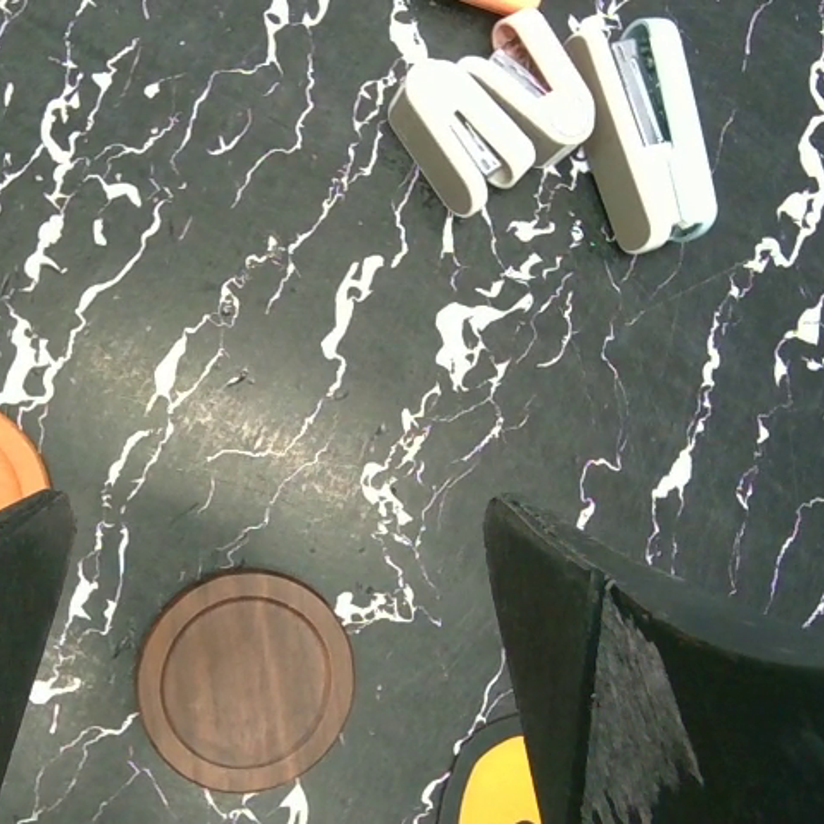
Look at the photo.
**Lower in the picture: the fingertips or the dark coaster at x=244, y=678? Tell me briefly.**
The dark coaster at x=244, y=678 is lower in the picture.

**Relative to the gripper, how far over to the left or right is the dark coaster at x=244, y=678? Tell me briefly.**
0.8 inches left to line up with the dark coaster.

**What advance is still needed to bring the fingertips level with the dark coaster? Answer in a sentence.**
The dark coaster is 1.3 inches ahead.

